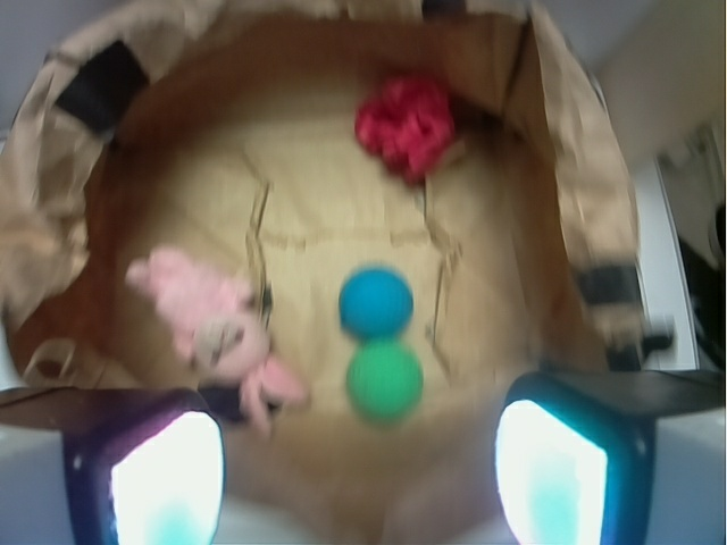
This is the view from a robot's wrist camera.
### Determine whether the surface at [399, 184] is positioned at a distance of less than 40 centimeters from the camera. Return JSON.
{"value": true}

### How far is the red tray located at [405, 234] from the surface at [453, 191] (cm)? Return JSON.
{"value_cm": null}

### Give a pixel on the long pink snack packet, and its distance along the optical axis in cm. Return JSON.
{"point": null, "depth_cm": null}

### blue ball visible? Return JSON.
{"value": true}

